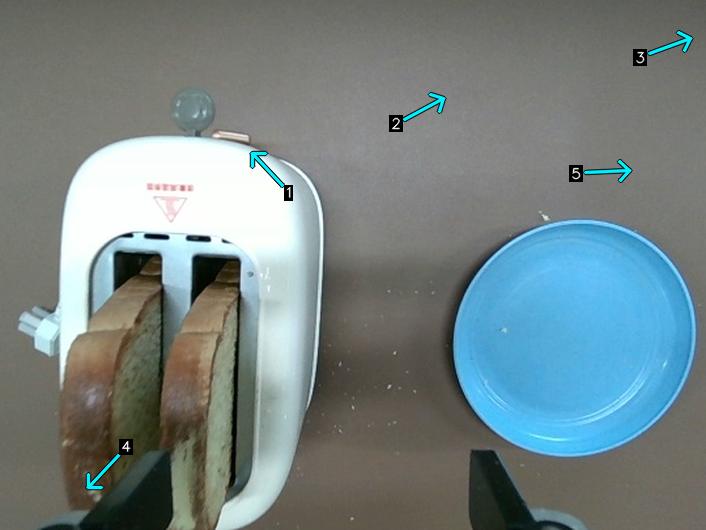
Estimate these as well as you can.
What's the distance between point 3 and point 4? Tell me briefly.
roughly 0.513 metres

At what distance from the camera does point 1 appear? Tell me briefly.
Roughly 0.267 metres from the viewpoint.

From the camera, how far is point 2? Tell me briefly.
About 0.411 metres from the camera.

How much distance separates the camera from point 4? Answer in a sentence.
It's roughly 0.202 metres from the lens.

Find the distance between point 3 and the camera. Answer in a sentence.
It's roughly 0.409 metres from the lens.

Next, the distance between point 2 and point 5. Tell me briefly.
roughly 0.167 metres

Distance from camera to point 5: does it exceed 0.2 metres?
yes

